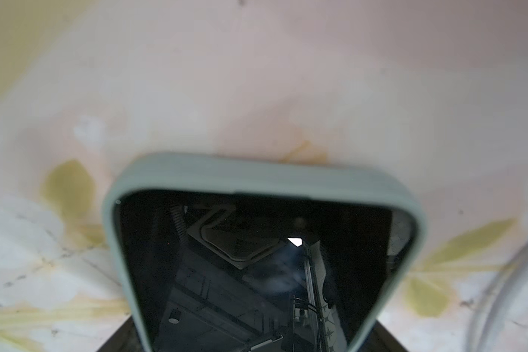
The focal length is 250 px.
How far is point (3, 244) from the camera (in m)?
0.074
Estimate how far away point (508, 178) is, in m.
0.064
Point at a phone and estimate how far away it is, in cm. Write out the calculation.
Location: (265, 255)
Opposite edges: (120, 281), (399, 281)
Span in the image = 399 − 120 = 279 px
True span ≈ 7.2 cm
Depth = focal length × true span / span in the image = 250 × 7.2 / 279 = 6.5 cm
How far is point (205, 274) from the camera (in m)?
0.074
